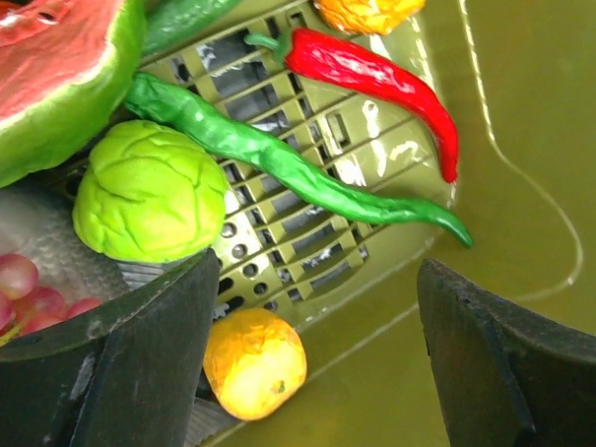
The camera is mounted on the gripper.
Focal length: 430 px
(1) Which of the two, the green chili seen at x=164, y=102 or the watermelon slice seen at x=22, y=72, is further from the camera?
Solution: I'd go with the green chili.
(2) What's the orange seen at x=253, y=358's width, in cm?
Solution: Around 5.4 cm across.
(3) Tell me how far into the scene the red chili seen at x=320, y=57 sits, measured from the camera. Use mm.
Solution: Roughly 227 mm.
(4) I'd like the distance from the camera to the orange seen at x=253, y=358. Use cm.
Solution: Maybe 22.9 cm.
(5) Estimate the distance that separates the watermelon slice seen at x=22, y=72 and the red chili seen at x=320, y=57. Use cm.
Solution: Just about 13.6 cm.
